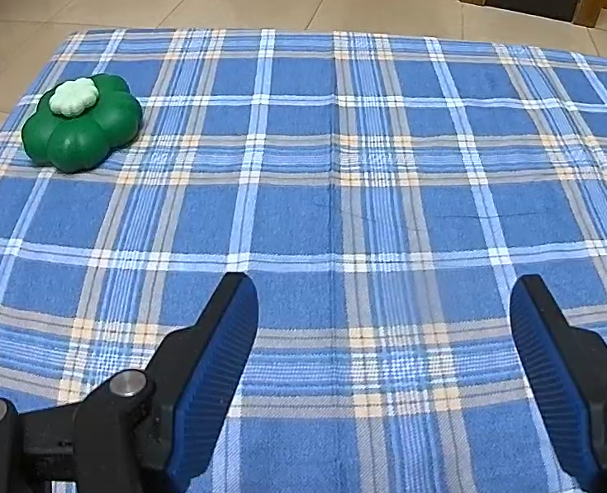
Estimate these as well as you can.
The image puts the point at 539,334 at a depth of 9.3 cm.
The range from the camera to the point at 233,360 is 10.6 cm.
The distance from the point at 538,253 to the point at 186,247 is 20.9 cm.
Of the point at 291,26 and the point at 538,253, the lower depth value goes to the point at 538,253.
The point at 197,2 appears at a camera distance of 162.3 cm.
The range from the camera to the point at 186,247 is 29.3 cm.
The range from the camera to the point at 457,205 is 30.8 cm.
